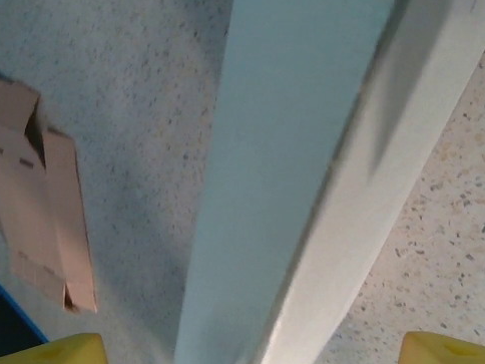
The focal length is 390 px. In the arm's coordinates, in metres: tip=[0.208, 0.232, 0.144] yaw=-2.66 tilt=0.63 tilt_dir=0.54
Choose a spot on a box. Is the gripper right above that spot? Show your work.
Box: at (306, 165)
Spot straight below the gripper: (254, 353)
Offset right in the picture ~ 0.011 m
Offset up in the picture ~ 0.052 m
Picture right, in the arm's axes = (cos(yaw), sin(yaw)) = (cos(-2.66), sin(-2.66)) = (-0.886, -0.463)
Picture up, in the arm's axes = (-sin(yaw), cos(yaw)) = (0.463, -0.886)
Move = offset right * picture right + offset up * picture up = 0.011 * (-0.886, -0.463) + 0.052 * (0.463, -0.886) = (0.014, -0.051) m
New position = tip + move = (0.208, 0.232) + (0.014, -0.051) = (0.222, 0.181) m
Length of the move = sqrt(0.014**2 + (-0.051)**2) = 0.053 m
Lined up (within 0.02 m)? 0.053 >= 0.02, so no
